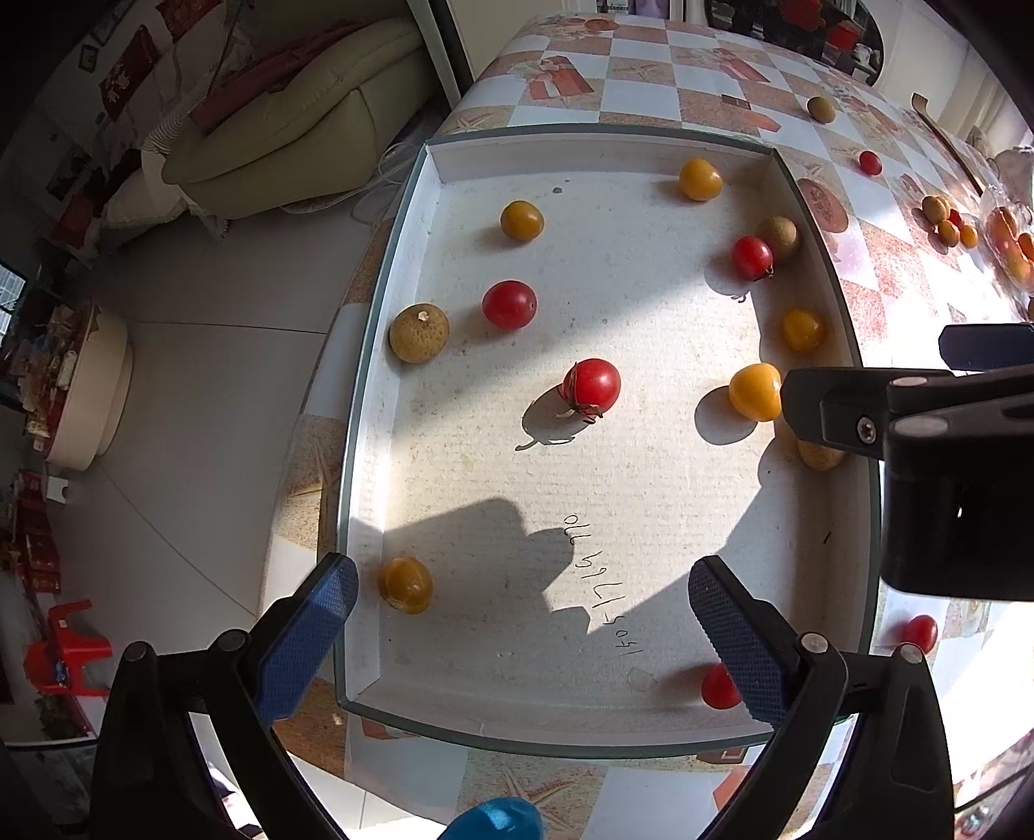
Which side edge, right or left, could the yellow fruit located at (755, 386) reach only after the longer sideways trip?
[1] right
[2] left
[2]
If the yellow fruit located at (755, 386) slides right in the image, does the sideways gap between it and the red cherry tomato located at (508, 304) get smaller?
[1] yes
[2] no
[2]
